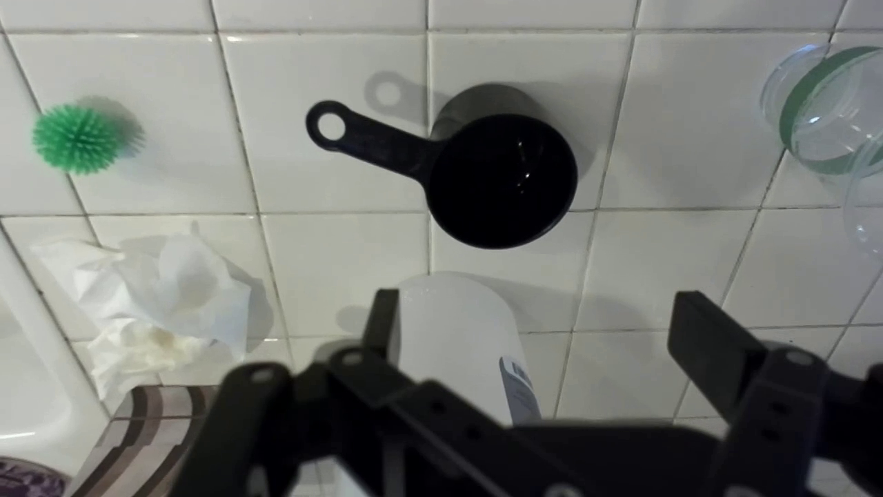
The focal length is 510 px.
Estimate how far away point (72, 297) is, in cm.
34.8
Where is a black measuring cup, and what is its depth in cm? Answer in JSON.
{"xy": [500, 182], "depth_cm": 30.8}
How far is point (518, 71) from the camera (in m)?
0.284
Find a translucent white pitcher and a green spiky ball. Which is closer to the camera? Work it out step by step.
Translucent white pitcher: at (452, 331), depth ~ 31.8 cm
Green spiky ball: at (78, 139), depth ~ 26.7 cm
Depths: 26.7 < 31.8
Closer to the camera: green spiky ball
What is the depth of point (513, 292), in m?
0.373
